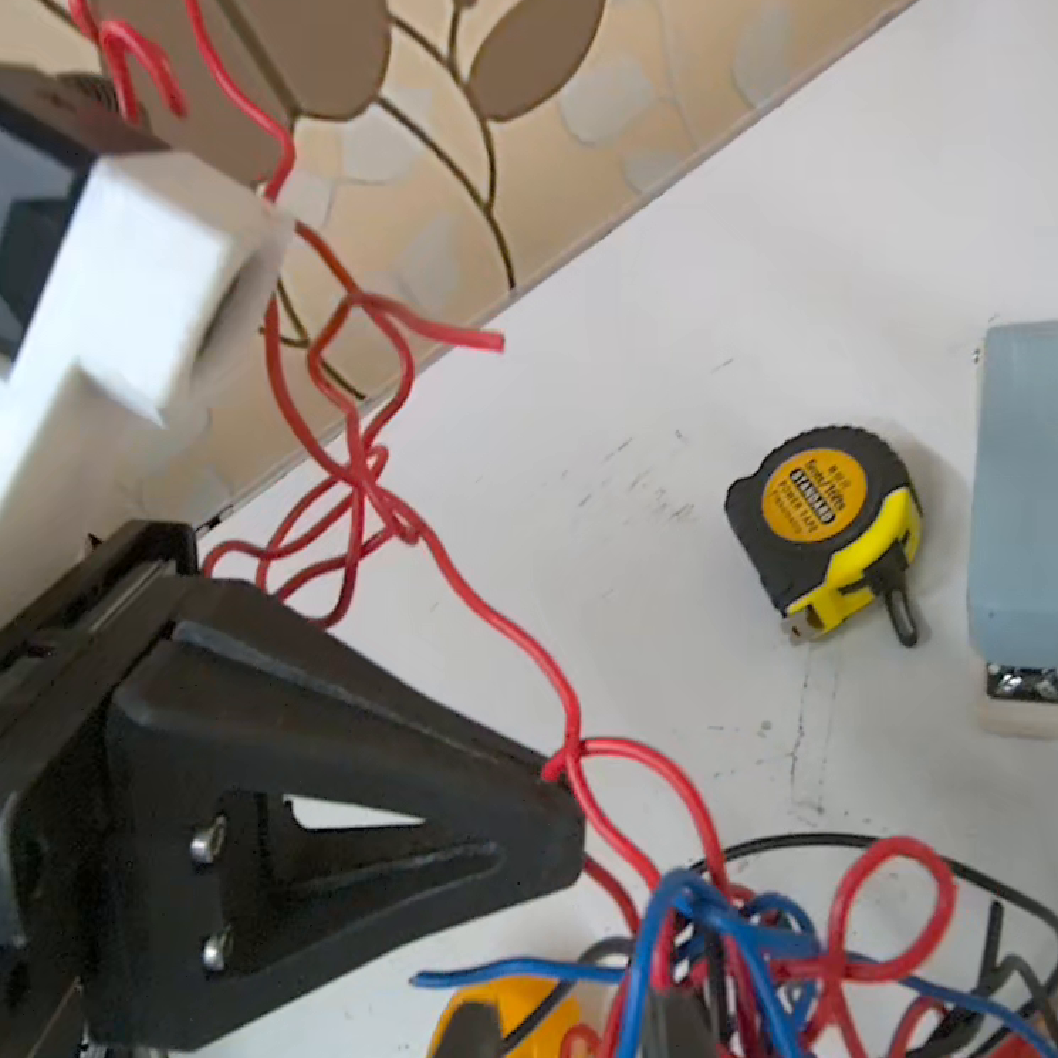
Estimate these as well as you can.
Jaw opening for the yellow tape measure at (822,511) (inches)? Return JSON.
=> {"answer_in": 2.7}
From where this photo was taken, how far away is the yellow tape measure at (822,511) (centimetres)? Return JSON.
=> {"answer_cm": 36.9}
